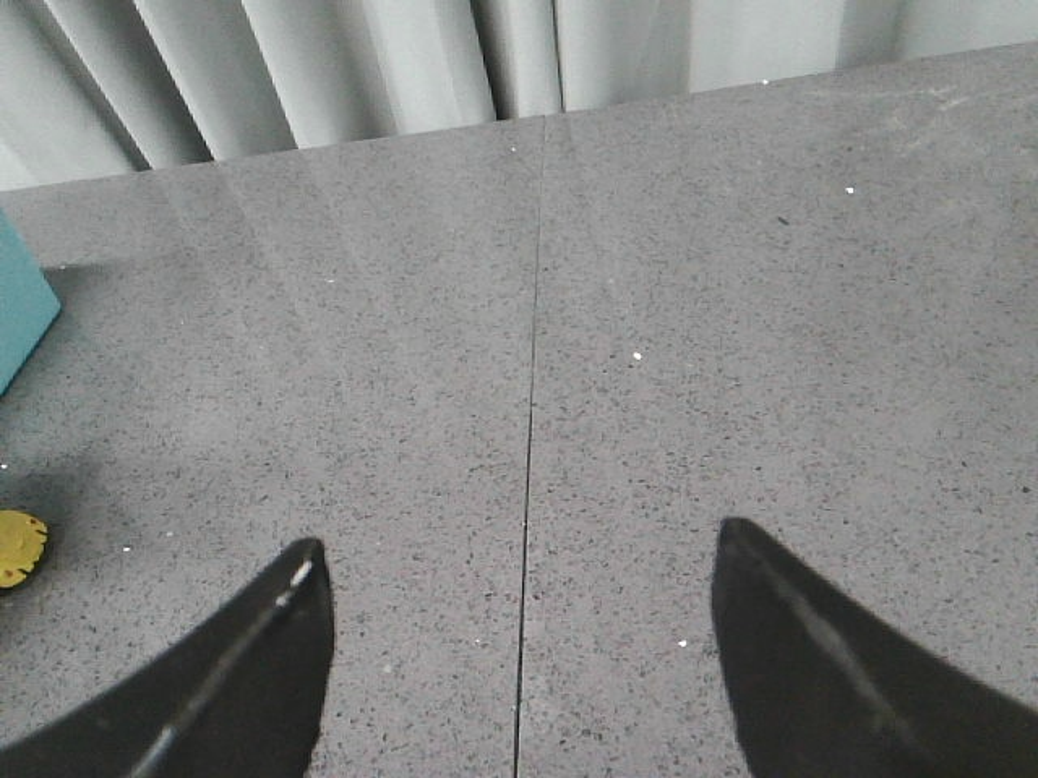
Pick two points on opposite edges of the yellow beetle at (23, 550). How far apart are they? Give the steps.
Physical size ≈ 3.6 cm
Opposite edges: (23, 512), (23, 579)
Size in the image = 579 - 512 = 67 px
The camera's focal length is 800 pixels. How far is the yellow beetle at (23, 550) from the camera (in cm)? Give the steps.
Distance = focal length · physical size / size in the image = 800 · 3.6 / 67 = 43.0 cm
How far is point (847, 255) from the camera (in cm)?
50.5
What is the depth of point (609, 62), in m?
0.67
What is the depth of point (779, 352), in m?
0.46
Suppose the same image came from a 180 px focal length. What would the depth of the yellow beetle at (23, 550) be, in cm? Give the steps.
Distance = focal length · physical size / size in the image = 180 · 3.6 / 67 = 9.7 cm
